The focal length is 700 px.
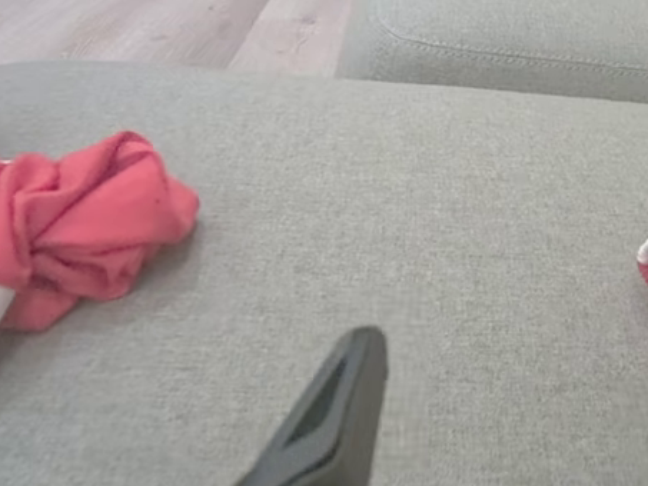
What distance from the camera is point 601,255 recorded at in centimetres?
27.3

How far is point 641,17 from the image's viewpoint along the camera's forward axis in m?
0.630

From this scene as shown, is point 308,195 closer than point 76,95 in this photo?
Yes

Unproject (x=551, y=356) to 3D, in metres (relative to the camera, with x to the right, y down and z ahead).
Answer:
(0.077, 0.039, 0.229)

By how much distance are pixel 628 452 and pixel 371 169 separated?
0.607ft

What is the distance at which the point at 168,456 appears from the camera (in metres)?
0.212

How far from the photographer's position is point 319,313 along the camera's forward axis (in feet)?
0.834

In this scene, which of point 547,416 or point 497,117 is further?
point 497,117

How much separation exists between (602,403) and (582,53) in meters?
0.470

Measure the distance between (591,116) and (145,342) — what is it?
28.1 cm

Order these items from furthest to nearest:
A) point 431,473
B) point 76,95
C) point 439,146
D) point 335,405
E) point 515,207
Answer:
1. point 76,95
2. point 439,146
3. point 515,207
4. point 431,473
5. point 335,405

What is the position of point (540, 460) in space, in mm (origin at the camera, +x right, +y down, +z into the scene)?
(63, 65, 198)

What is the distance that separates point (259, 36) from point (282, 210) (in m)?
1.315

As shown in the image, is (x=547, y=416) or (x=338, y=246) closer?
(x=547, y=416)

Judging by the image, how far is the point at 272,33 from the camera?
1.569m

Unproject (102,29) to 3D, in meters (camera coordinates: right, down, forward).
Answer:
(-0.419, -0.419, 1.555)

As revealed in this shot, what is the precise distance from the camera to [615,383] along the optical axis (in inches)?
8.58

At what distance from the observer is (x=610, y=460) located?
195 mm

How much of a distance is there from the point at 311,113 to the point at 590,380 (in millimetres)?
230

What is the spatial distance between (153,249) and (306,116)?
146mm

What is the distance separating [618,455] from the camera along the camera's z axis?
0.197m

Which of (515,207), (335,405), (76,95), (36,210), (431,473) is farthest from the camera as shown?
(76,95)

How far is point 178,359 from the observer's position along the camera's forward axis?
24.1cm
